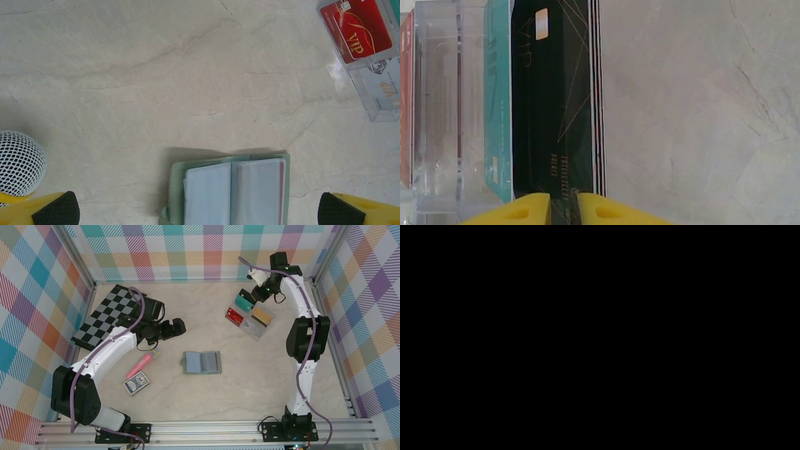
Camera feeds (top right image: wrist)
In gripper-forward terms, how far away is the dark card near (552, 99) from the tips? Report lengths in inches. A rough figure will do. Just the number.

2

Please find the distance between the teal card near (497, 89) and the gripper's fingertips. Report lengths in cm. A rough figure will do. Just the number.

7

